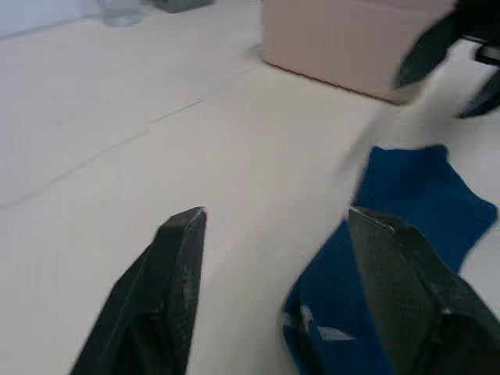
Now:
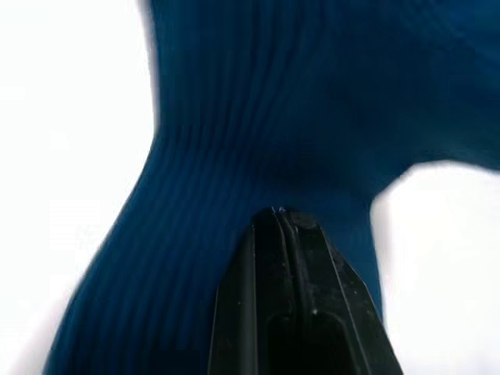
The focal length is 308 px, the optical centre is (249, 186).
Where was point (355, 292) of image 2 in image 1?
on the gripper
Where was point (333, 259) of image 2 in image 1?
on the gripper
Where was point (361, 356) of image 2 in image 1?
on the gripper
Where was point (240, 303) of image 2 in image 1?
on the gripper
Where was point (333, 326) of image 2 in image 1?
on the gripper
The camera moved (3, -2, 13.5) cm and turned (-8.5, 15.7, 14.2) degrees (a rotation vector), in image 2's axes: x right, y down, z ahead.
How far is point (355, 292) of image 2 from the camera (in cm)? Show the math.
Match in image 1: it moves with the camera, so can't triangulate
Estimated depth ≈ 6.0 cm
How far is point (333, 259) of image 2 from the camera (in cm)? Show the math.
Match in image 1: it moves with the camera, so can't triangulate
Estimated depth ≈ 6.7 cm
